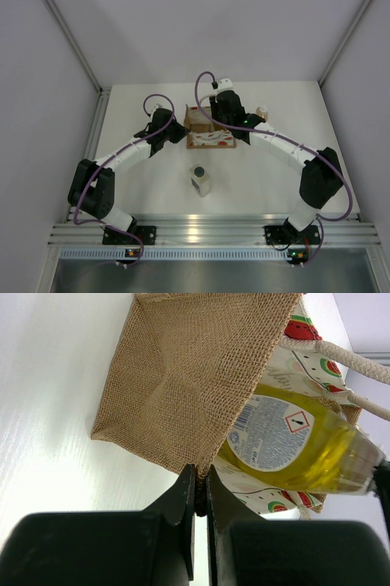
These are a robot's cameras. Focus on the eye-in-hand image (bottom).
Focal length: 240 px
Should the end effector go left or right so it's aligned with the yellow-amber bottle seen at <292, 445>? Right.
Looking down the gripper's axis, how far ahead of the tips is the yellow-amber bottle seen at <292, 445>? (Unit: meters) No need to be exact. Approx. 0.06 meters.
